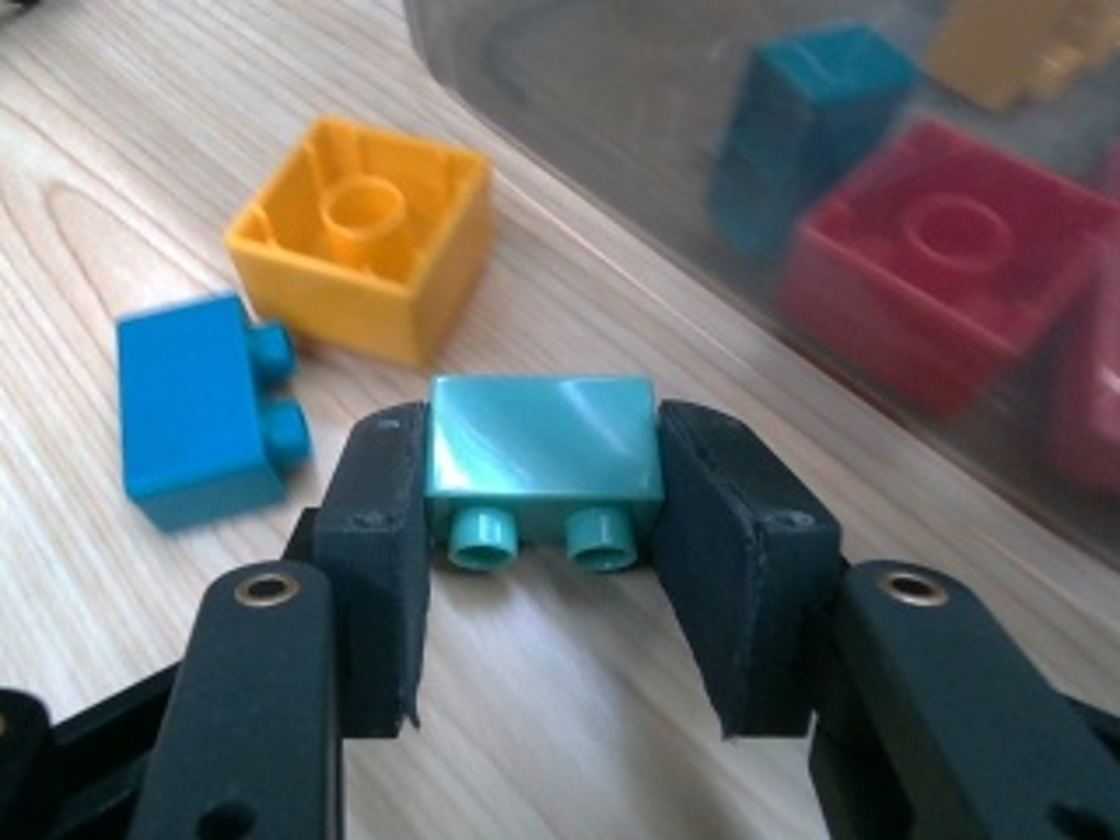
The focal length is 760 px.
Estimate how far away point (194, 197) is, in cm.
15.2
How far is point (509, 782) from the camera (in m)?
0.095
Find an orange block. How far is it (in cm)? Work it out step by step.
Position in the image: (362, 236)
Edges: (249, 203), (478, 268)
Span in the image = sqrt((478 - 249)**2 + (268 - 203)**2) = 238 px
Physical span ~ 3.8 cm
Distance from the camera = focal length * physical span / span in the image = 760 * 3.8 / 238 = 12.1 cm
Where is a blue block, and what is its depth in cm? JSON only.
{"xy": [211, 439], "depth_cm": 10.5}
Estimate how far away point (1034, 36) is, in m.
0.138
